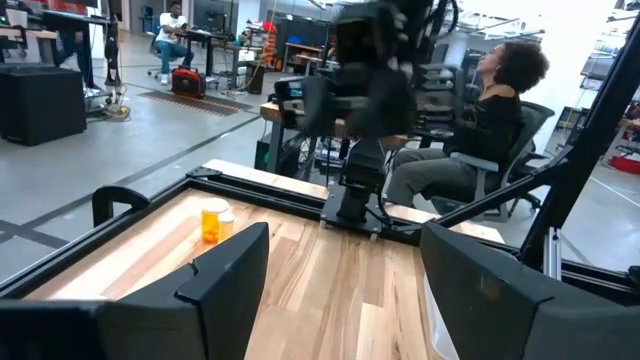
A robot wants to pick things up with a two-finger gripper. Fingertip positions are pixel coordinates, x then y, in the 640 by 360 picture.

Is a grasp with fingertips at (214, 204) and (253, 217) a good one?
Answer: No

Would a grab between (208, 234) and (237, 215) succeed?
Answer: Yes

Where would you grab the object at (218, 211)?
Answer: [[199, 218], [239, 225]]

